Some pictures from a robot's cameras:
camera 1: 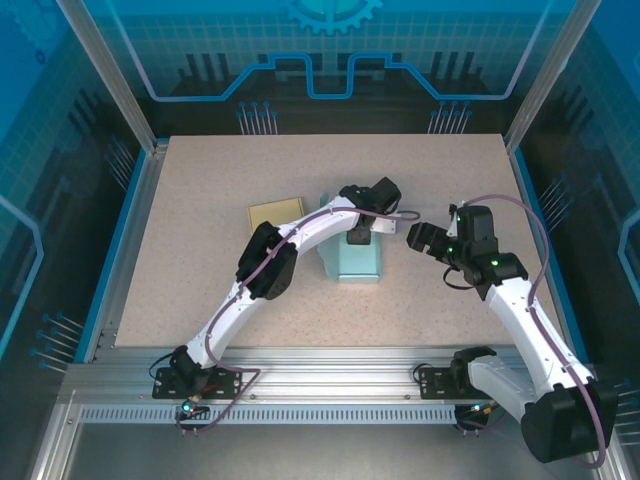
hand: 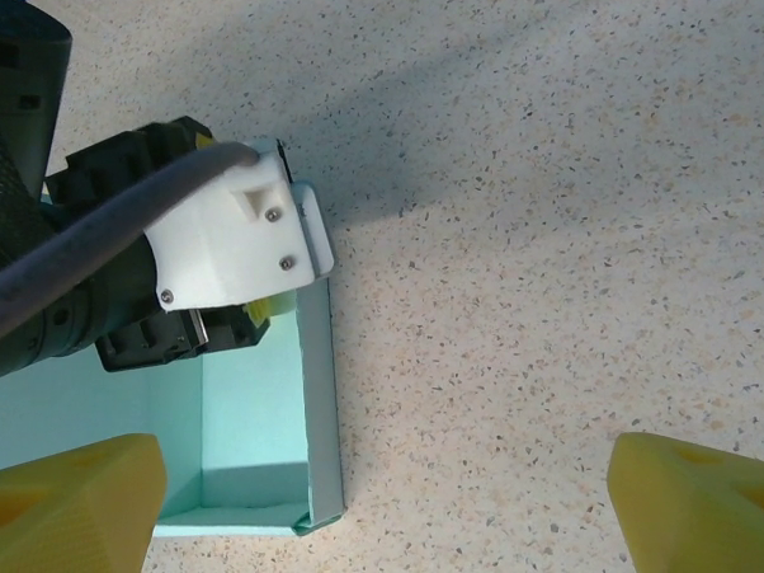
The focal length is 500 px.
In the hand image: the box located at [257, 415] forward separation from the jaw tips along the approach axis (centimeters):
16.3
